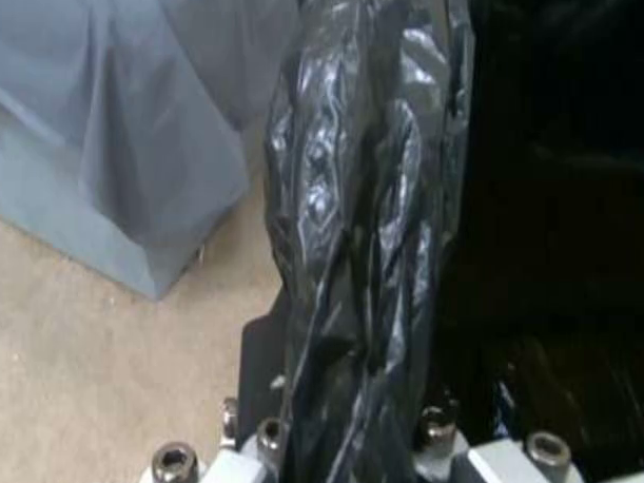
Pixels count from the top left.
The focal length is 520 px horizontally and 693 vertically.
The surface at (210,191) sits 50.6 centimeters from the camera.
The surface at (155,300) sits 62.1 centimeters from the camera.
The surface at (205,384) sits 55.6 centimeters from the camera.
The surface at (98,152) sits 44.3 centimeters from the camera.
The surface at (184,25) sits 46.4 centimeters from the camera.
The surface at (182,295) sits 62.9 centimeters from the camera.
